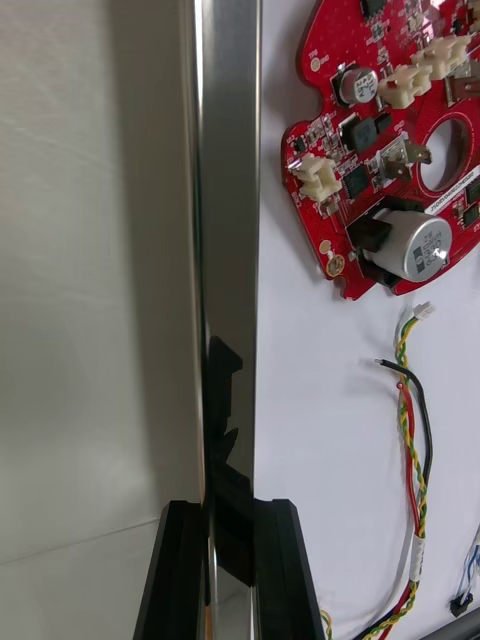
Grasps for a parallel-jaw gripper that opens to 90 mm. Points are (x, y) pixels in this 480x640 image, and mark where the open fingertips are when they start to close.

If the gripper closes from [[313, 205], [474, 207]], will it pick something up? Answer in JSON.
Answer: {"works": false, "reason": "slips"}

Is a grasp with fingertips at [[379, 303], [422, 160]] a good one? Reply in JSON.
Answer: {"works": true}

